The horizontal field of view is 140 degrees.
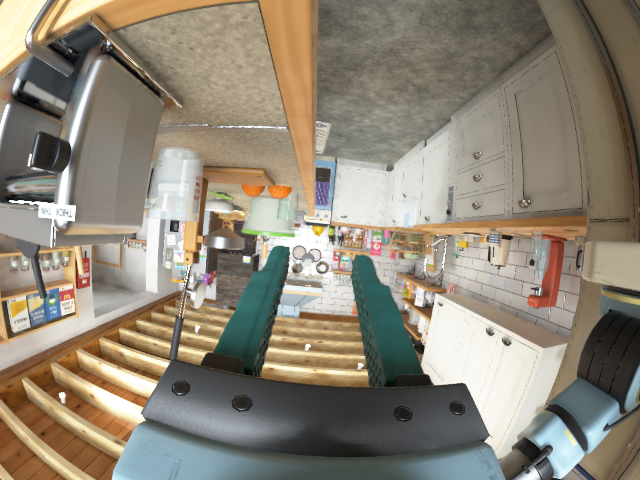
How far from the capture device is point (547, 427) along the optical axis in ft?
0.504

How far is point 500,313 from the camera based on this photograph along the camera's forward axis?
1.596m

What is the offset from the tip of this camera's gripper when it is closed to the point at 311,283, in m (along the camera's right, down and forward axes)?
(-0.127, 0.631, 3.678)

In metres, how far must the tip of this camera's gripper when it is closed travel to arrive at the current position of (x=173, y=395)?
0.128

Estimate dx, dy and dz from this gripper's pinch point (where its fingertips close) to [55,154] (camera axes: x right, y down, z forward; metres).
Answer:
(-0.157, -0.065, -0.076)

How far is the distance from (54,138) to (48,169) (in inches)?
0.75

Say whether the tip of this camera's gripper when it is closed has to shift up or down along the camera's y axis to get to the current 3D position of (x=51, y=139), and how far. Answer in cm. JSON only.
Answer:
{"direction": "up", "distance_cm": 7.3}

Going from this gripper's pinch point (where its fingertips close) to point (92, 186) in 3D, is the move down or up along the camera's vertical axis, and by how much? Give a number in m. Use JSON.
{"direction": "up", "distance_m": 0.051}

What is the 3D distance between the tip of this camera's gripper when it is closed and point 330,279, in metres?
3.922

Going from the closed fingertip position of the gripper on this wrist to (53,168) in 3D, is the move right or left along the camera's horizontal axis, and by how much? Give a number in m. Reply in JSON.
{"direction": "left", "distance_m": 0.159}

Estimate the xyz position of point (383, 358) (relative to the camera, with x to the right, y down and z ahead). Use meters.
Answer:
(0.022, 0.040, 0.081)

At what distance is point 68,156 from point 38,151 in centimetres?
2.2

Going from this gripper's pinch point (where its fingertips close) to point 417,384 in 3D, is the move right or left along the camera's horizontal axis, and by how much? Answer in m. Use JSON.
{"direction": "right", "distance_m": 0.029}

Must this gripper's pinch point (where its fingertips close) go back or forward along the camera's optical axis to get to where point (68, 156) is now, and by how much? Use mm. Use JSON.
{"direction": "back", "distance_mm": 67}

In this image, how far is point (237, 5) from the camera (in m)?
0.099

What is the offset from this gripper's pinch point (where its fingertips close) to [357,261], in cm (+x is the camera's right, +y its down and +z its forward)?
(2.2, -0.1, -1.3)

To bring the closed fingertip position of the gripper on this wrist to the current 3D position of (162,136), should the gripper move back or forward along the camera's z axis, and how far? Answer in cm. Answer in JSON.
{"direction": "forward", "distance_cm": 15.9}

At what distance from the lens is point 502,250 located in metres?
1.469

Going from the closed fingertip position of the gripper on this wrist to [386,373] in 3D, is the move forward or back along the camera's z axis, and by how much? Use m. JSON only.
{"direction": "back", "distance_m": 0.093}

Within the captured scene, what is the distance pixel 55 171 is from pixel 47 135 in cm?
2.4
